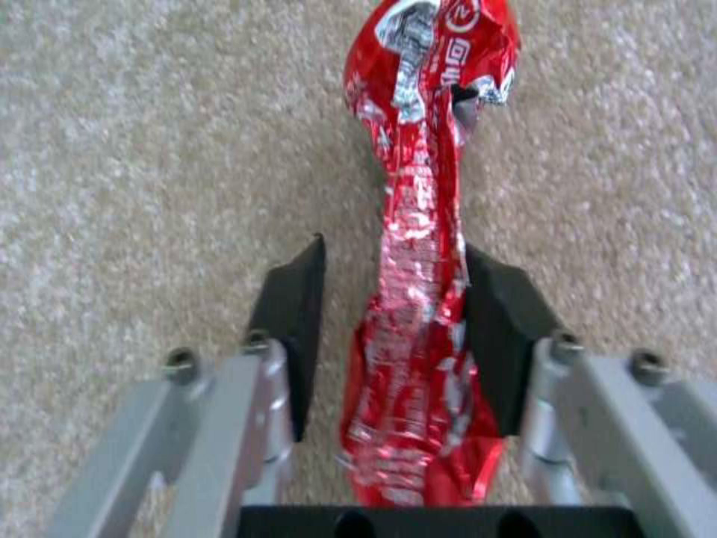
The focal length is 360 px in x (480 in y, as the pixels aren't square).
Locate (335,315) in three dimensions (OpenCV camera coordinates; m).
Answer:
(-0.009, 0.013, 0.144)

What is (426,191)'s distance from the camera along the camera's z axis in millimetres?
113

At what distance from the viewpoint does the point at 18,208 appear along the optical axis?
0.162 m

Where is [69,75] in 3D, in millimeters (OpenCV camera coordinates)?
(-137, -69, 170)

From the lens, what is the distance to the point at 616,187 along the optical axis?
14.2 centimetres

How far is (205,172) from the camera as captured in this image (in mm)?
158

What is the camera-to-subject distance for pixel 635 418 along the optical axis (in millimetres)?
62

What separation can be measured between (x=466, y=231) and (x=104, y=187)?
0.158 meters

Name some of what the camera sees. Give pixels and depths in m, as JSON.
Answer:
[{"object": "foil", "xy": [418, 299], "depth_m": 0.110}]

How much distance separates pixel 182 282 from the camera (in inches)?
5.97

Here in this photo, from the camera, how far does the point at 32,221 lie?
0.161 metres

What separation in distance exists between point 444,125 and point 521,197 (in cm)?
5.2

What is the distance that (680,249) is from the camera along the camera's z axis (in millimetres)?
136

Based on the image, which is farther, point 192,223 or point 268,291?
point 192,223

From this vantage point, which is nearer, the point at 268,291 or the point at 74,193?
the point at 268,291

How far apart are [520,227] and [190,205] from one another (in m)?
0.137

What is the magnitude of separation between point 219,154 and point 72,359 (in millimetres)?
89
